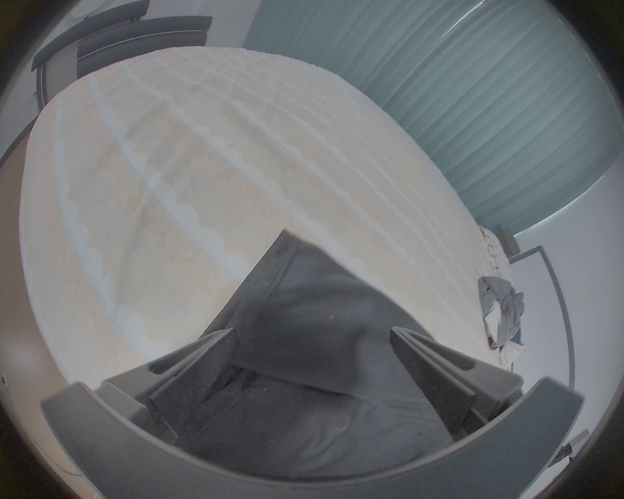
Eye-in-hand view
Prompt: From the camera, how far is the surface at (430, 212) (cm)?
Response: 36.4 cm

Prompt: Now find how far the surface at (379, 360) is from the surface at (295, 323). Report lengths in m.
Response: 0.087 m

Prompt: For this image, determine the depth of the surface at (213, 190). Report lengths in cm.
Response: 12.8 cm

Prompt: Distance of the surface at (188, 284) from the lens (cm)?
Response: 9.6 cm

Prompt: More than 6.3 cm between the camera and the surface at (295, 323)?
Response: yep

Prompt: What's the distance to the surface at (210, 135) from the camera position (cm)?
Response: 14.8 cm

